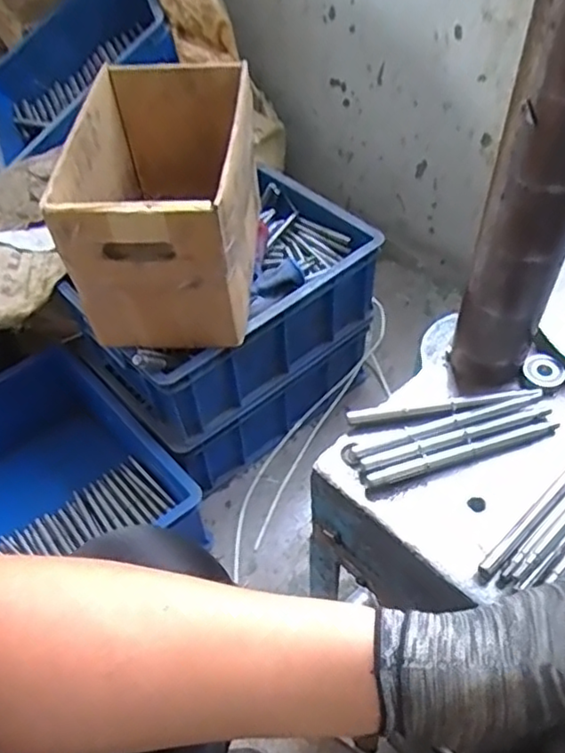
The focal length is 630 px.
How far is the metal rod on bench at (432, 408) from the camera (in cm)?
51.0
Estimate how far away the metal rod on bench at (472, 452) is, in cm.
49.4
